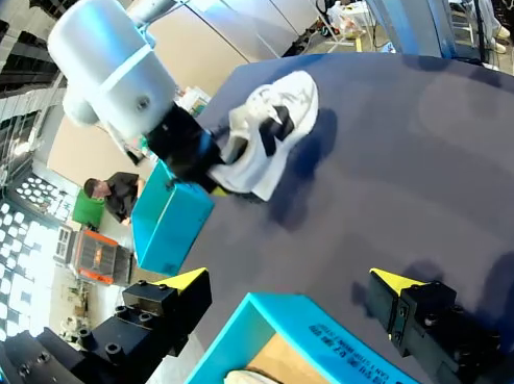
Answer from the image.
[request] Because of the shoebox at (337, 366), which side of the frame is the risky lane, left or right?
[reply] right
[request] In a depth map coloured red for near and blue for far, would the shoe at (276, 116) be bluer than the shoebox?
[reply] yes
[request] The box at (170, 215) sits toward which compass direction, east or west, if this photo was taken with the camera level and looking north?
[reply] west
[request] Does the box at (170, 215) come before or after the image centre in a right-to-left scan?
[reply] after
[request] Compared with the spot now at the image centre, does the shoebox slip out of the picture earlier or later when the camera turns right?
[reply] later
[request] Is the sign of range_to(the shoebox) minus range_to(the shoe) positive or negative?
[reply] negative
